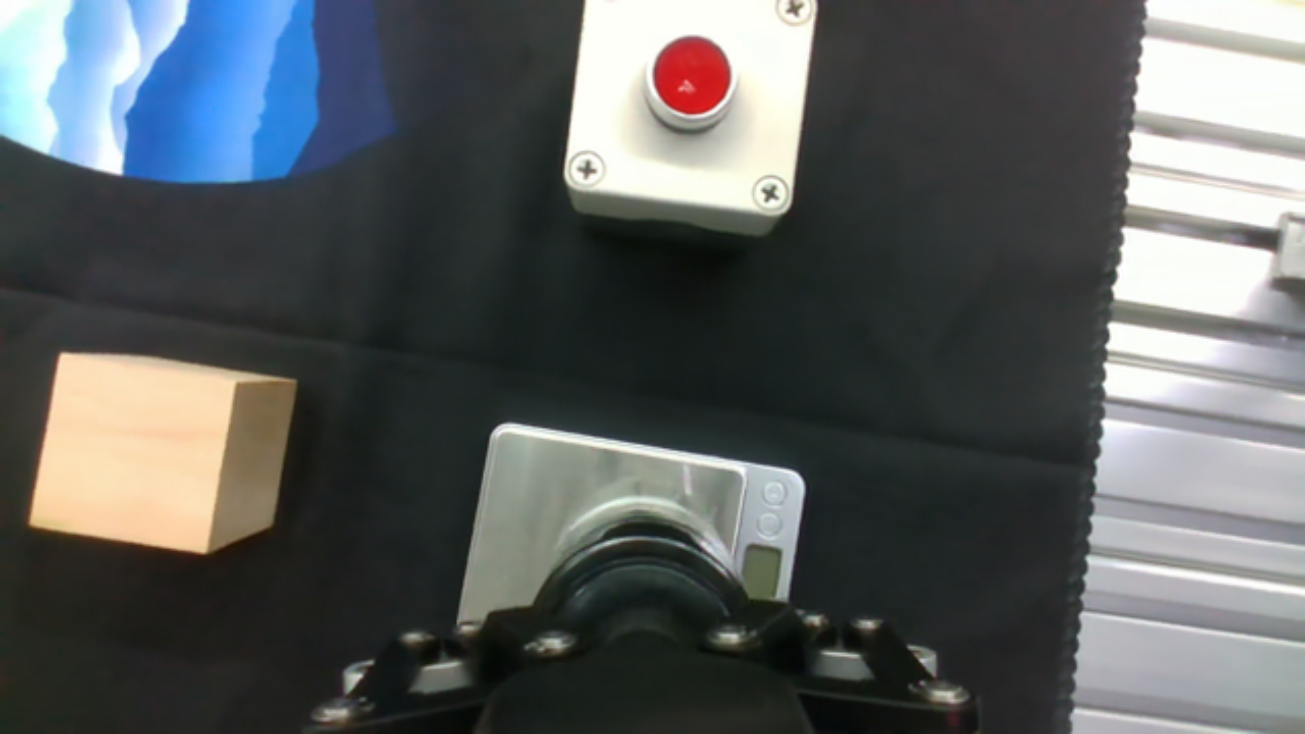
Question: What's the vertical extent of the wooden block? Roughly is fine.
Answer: 6 cm

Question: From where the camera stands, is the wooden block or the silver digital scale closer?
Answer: the wooden block

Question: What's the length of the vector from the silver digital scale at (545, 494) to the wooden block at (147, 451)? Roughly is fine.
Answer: 14 cm

